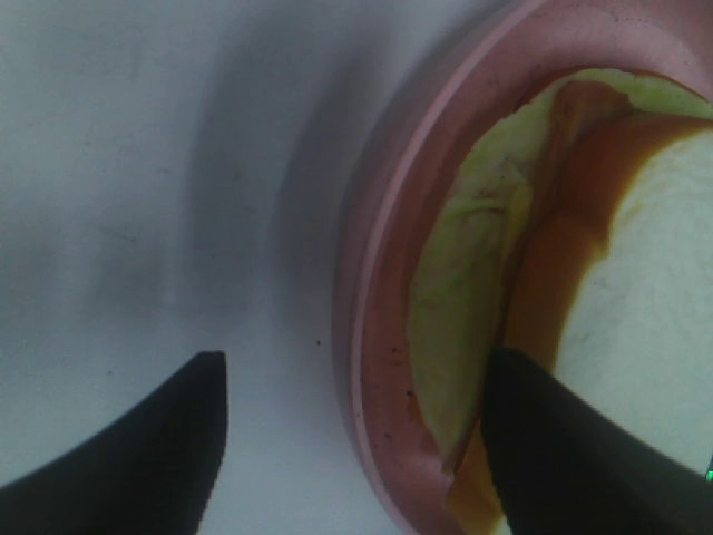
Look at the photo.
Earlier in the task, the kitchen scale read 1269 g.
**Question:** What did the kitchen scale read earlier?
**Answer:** The kitchen scale read 1269 g.

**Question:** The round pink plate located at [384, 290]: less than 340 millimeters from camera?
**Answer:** yes

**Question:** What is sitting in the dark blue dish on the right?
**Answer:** The dish is pink; it holds bread and something leafy.

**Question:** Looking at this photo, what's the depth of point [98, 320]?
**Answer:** about 140 millimeters

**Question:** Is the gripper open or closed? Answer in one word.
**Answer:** Open

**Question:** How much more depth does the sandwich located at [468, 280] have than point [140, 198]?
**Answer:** about 26 millimeters

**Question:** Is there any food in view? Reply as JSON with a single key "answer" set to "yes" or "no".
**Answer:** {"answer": "yes"}

